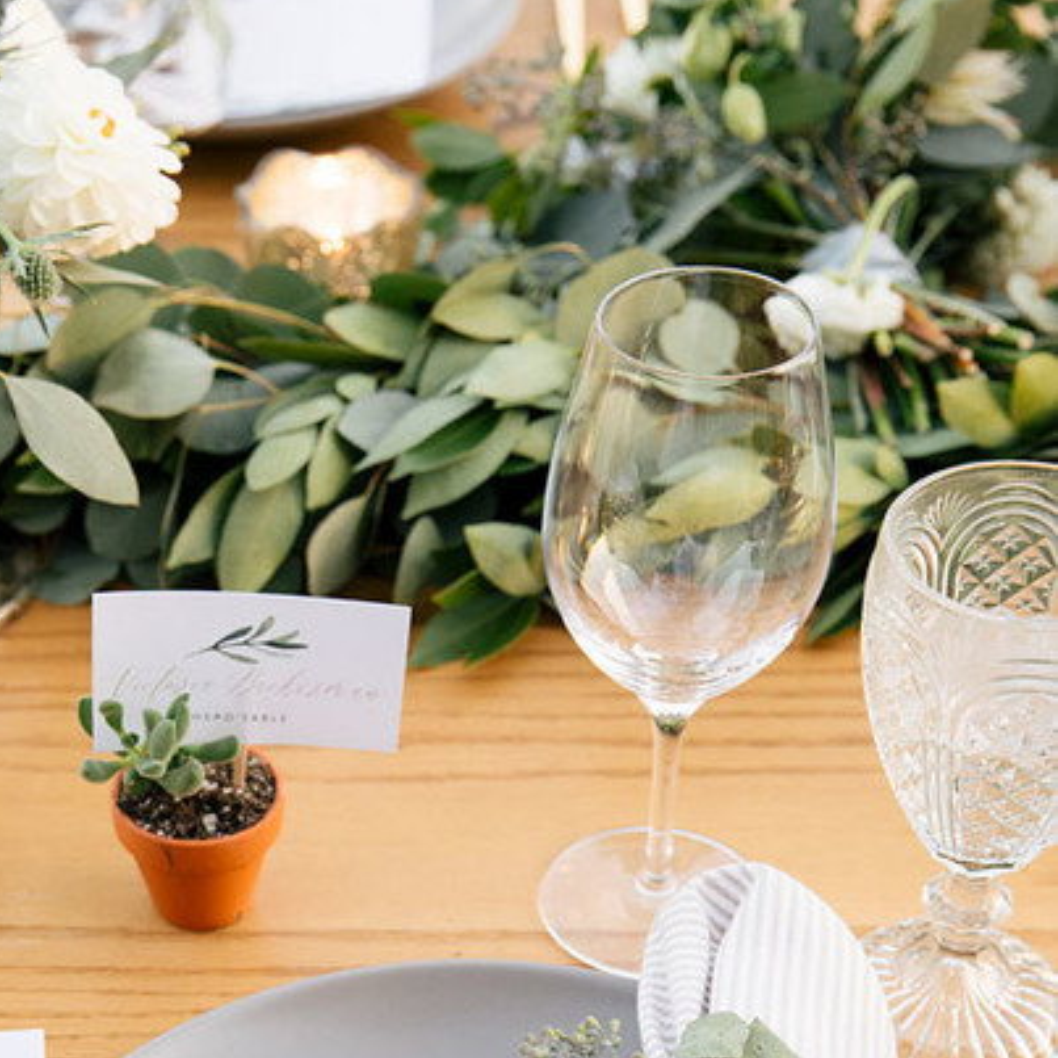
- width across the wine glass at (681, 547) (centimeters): 7.7
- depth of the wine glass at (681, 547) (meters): 0.851
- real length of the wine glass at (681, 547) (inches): 7.6
